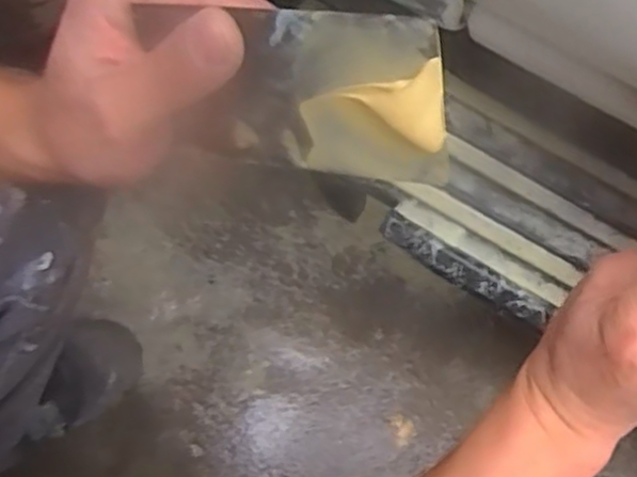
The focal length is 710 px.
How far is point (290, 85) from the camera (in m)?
0.252
